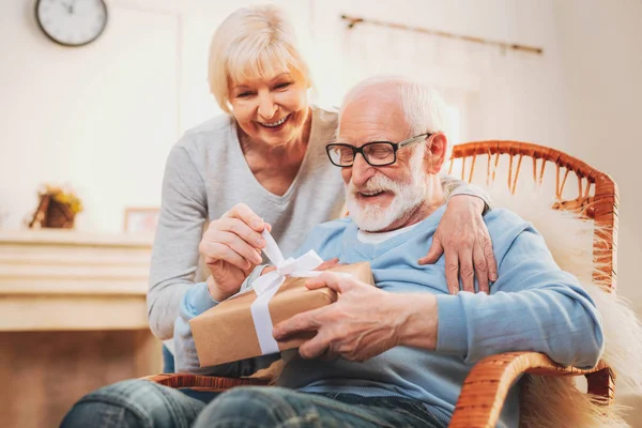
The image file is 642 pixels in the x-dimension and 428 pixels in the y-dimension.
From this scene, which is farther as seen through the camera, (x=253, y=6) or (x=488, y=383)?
(x=253, y=6)

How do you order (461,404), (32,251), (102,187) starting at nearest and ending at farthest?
(461,404)
(32,251)
(102,187)

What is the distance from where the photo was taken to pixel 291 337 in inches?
37.3

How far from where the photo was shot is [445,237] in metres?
1.15

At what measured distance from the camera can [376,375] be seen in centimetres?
105

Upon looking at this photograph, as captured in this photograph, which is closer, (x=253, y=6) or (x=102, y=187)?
(x=253, y=6)

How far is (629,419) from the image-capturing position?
2.11 meters

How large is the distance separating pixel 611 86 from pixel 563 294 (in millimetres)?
3056

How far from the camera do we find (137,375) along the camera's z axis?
9.48ft

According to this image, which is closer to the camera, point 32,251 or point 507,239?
point 507,239

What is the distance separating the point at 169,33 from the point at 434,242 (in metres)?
2.32

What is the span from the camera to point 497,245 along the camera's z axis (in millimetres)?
1124

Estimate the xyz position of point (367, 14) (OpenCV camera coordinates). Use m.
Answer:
(0.26, -1.13, 3.55)

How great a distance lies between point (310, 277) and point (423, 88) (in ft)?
1.65

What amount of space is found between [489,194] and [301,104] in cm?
48

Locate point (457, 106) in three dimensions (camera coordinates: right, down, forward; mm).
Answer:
(824, -650, 3805)

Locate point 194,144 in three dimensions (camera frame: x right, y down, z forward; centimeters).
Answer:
(-31, -17, 155)

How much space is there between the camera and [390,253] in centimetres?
123

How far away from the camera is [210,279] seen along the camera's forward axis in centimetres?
116

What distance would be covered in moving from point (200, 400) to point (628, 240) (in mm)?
2936

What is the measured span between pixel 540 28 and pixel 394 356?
11.5ft

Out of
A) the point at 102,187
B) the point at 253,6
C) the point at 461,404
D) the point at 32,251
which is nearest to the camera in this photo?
the point at 461,404

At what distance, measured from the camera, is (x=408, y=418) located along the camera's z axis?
0.93m
